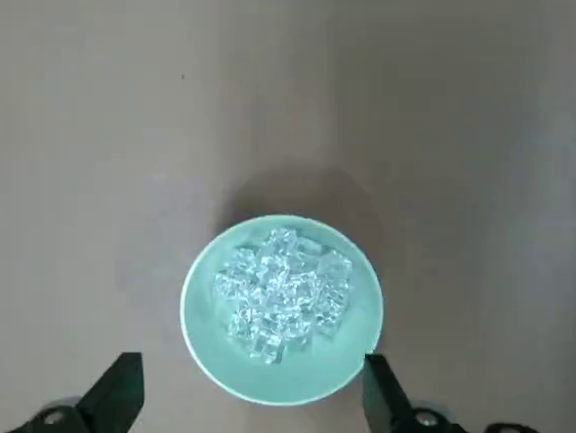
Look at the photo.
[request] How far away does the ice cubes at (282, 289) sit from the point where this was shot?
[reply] It's about 29.0 centimeters away.
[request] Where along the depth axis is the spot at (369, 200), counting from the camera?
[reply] 30.1 centimeters or so.
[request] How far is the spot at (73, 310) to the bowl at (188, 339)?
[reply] Somewhere around 11.5 centimeters.
